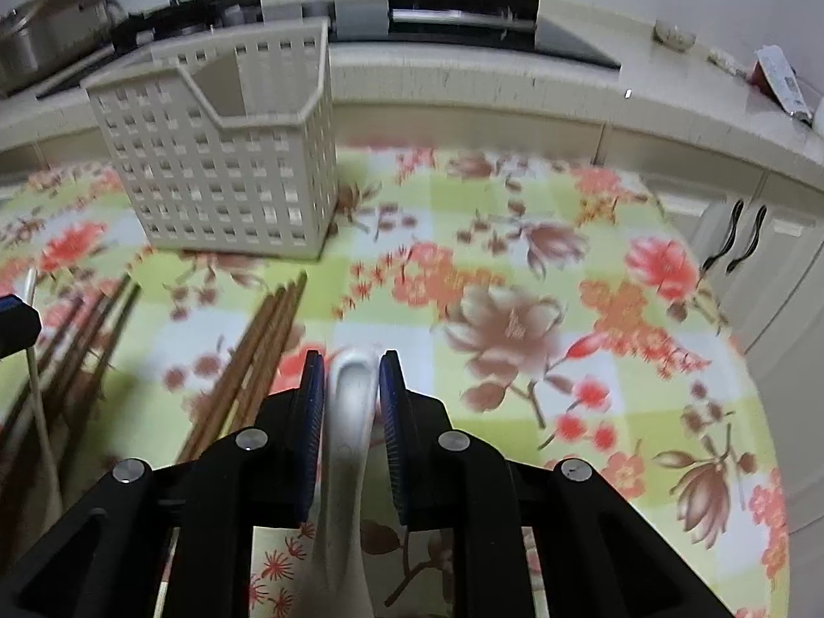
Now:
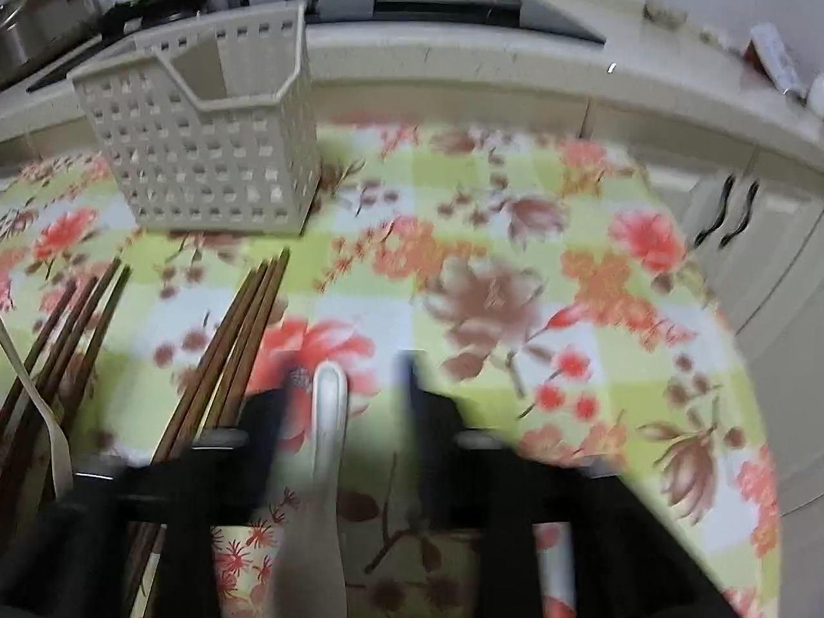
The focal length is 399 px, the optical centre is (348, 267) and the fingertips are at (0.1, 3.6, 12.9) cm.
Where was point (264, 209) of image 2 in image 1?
[281, 231]
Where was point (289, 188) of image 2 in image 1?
[308, 210]
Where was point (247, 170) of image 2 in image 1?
[265, 190]
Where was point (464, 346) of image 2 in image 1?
[485, 376]
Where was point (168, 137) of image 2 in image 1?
[185, 153]
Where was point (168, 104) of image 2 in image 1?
[186, 118]
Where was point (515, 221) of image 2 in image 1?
[534, 248]
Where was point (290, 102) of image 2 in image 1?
[312, 122]
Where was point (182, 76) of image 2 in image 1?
[202, 91]
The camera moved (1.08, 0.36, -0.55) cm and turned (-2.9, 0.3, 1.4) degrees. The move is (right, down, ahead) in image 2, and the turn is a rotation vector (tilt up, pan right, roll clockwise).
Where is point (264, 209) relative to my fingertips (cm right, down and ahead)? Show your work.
Same point in image 1: (281, 231)
Lens distortion: too large to triangulate
Depth by eye: about 26.3 cm
Right of the camera: about -5.7 cm
Down from the camera: about -4.0 cm
Offset = (right, down, depth) - fingertips = (-5.7, -4.0, 26.3) - (0.1, 3.6, 12.9) = (-5.8, -7.6, 13.4) cm
Is that point where the fingertips would close? no
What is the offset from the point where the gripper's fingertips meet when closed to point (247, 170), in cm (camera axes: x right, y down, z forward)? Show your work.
Same point in image 1: (265, 190)
Lens distortion: too large to triangulate
Depth by eye: about 24.4 cm
Right of the camera: about -6.5 cm
Down from the camera: about -6.2 cm
Offset = (right, down, depth) - fingertips = (-6.5, -6.2, 24.4) - (0.1, 3.6, 12.9) = (-6.6, -9.8, 11.5) cm
Is that point where the fingertips would close? no
